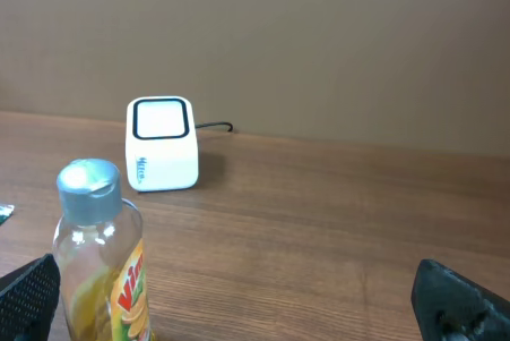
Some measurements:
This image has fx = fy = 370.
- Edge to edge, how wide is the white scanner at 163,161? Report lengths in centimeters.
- Approximately 8.7 cm
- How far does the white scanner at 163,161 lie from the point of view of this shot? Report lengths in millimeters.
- Approximately 455 mm
